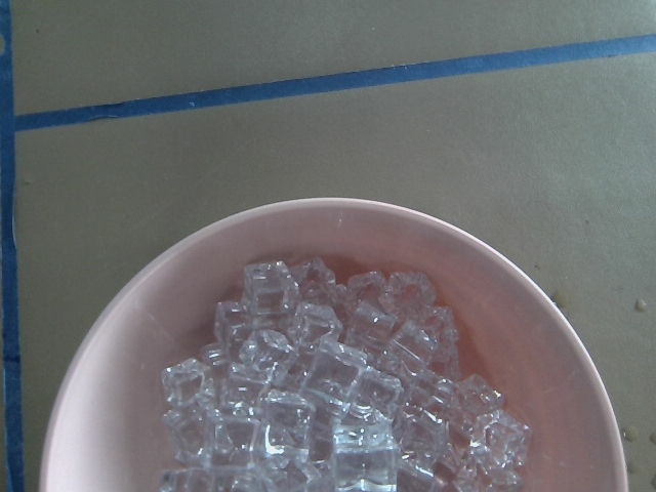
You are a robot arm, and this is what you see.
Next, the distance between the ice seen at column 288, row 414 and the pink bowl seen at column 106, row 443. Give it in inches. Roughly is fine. Roughly 3 in in a straight line.
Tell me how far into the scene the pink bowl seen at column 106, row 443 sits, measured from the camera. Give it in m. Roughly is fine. Depth: 0.20 m.
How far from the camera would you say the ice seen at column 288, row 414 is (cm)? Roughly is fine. Close to 21 cm.
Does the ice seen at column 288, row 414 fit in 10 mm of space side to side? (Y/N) N
